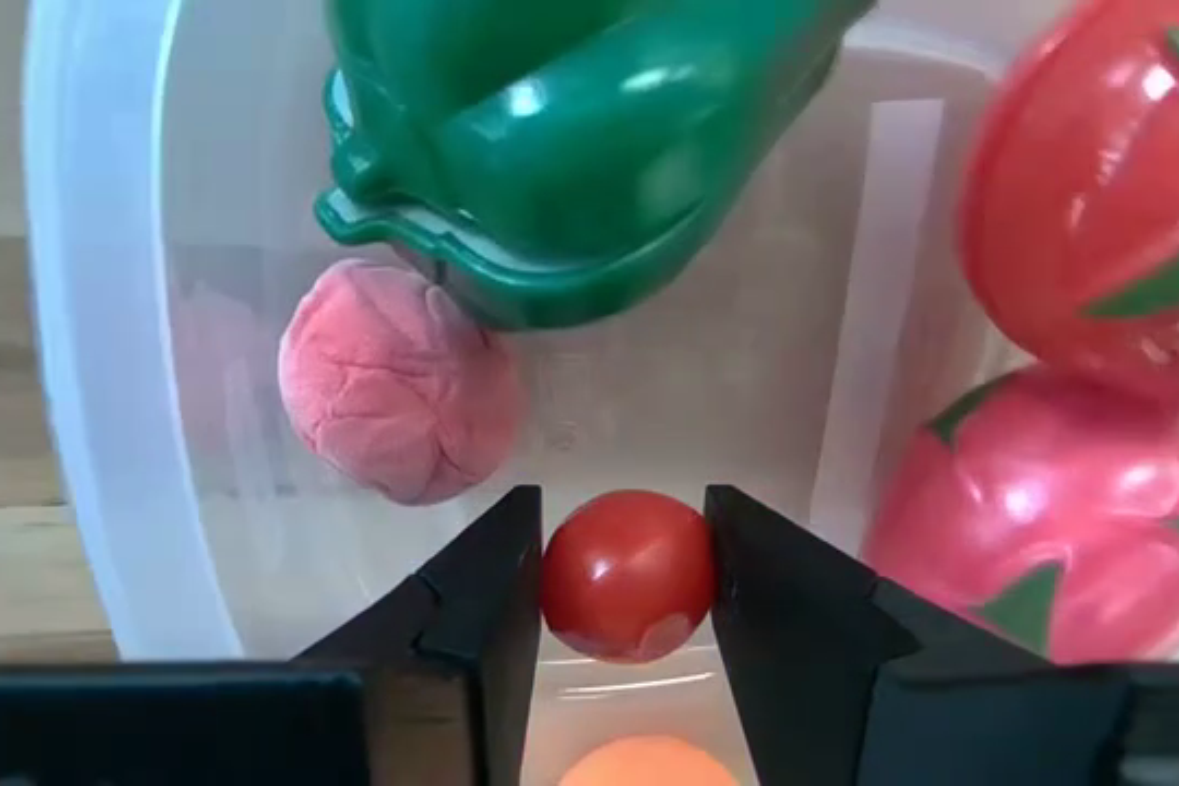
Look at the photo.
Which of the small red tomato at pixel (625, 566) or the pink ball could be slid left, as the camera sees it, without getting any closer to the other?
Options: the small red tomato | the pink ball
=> the pink ball
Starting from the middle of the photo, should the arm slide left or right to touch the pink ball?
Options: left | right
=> left
